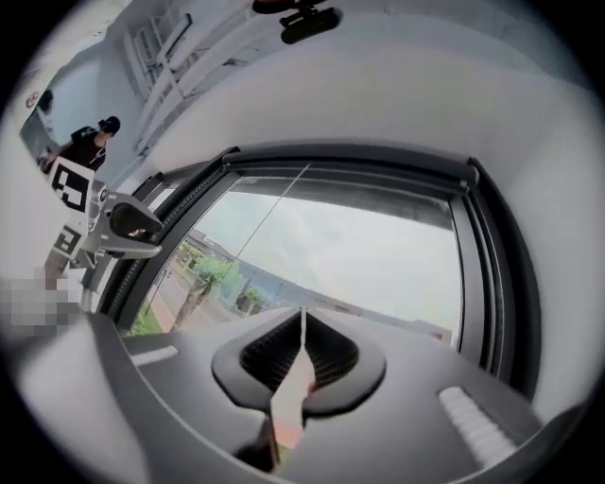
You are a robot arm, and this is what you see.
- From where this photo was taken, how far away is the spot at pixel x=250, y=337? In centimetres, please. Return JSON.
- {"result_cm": 6.6}
